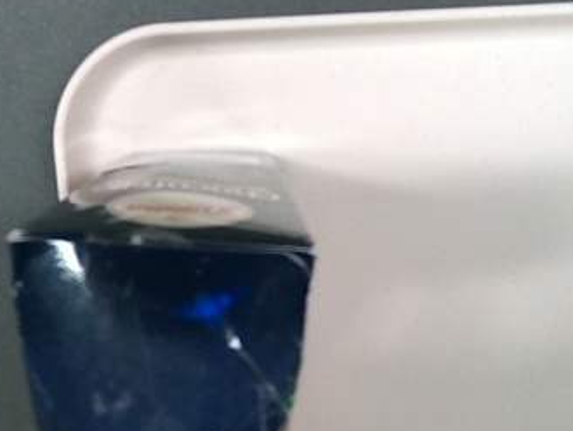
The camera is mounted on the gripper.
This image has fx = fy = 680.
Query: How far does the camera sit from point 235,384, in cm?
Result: 8.3 centimeters
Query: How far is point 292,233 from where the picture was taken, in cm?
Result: 14.8 centimeters
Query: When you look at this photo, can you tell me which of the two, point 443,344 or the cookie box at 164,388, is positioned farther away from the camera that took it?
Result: point 443,344
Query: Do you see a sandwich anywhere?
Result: no
